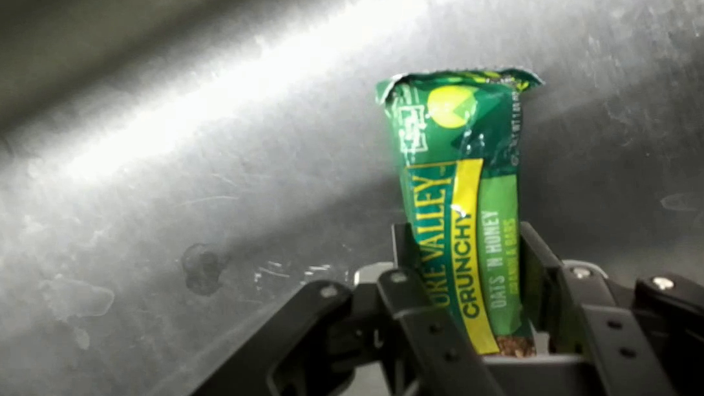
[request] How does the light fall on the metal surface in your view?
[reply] A bright band of glare runs diagonally across the upper left of the metal surface.
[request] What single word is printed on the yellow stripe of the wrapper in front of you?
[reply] Crunchy
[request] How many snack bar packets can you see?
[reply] There is one snack bar packet.
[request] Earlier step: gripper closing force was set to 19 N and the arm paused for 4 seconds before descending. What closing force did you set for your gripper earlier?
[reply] 19 N
[request] Work out how far the green granola bar packet seen at <463, 211> is from the camera's viewpoint.
[reply] 5.6 in or so.
